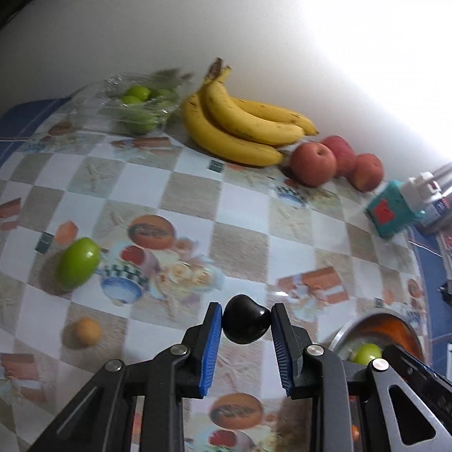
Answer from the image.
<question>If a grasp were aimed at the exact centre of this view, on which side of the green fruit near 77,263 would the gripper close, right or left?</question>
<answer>Right.</answer>
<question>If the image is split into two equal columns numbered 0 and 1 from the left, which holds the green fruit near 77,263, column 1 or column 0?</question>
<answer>Column 0.</answer>
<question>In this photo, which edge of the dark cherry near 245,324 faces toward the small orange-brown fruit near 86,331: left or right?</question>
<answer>Left.</answer>
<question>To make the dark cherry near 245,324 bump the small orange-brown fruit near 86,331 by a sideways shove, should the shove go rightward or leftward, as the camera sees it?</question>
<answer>Leftward.</answer>
